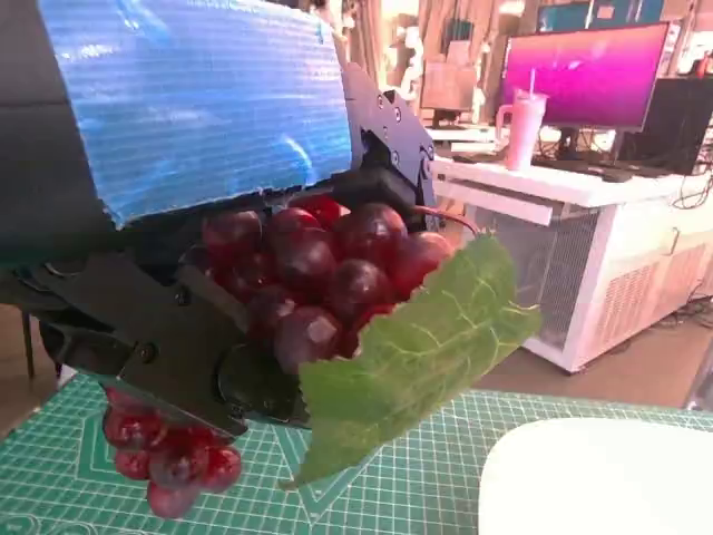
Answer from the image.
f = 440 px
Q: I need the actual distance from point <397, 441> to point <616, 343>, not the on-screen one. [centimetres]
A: 155.3 centimetres
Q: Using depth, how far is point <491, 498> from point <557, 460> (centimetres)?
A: 7.3 centimetres
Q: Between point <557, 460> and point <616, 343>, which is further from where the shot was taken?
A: point <616, 343>
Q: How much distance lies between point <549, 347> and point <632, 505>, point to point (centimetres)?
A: 129.1 centimetres
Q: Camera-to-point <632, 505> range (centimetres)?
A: 27.7 centimetres
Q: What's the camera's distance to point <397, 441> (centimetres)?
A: 33.3 centimetres
